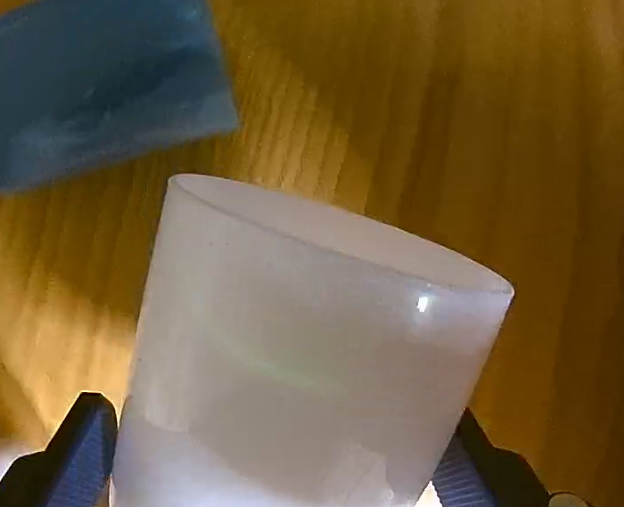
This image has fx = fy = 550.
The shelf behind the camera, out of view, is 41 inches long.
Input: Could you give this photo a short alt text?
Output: A robot gripper holds a whitish object above a brown surface, with something blue-grey nearby.
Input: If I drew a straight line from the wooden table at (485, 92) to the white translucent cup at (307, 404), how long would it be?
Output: 20.3 centimeters
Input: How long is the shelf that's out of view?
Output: The shelf is 41 inches long.
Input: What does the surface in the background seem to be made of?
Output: Wood
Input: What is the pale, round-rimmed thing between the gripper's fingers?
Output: A cup
